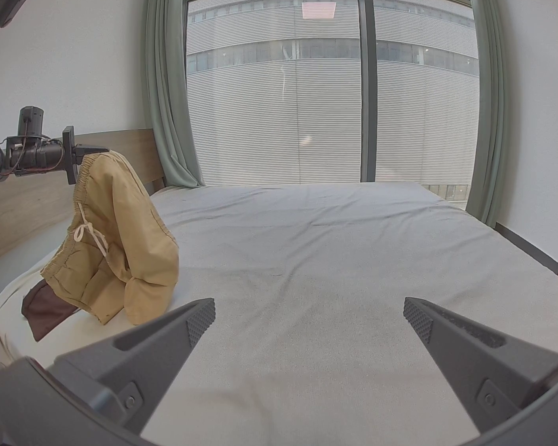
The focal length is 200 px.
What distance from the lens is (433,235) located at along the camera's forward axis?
0.619m

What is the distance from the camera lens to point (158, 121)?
1.293 m

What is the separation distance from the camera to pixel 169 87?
120.4cm

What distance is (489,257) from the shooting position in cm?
44.1

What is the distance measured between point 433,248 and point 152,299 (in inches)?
30.65

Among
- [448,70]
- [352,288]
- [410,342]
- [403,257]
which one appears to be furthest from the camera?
[448,70]

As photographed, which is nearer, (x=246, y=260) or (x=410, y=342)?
(x=410, y=342)

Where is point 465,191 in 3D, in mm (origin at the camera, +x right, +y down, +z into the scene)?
(1527, -220, 1255)

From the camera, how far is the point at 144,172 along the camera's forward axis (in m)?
1.343

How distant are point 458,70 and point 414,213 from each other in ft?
4.288

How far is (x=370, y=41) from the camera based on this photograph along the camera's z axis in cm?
95.4

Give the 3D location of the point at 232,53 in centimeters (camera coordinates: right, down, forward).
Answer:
(-40.2, -125.9, 124.1)

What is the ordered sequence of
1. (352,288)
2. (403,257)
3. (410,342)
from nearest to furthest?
1. (410,342)
2. (352,288)
3. (403,257)

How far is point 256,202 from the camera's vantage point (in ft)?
3.674

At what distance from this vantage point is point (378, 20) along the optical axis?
0.911 metres

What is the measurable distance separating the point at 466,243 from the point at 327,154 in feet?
3.753

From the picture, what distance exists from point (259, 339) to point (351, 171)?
140.4 centimetres

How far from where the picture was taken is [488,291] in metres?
0.337

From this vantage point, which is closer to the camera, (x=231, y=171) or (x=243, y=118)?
(x=243, y=118)

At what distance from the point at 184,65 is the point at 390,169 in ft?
5.632

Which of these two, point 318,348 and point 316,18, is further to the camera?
point 316,18

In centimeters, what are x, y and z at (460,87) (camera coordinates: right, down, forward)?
(134.9, -100.0, 95.4)

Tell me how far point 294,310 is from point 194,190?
1.250 meters
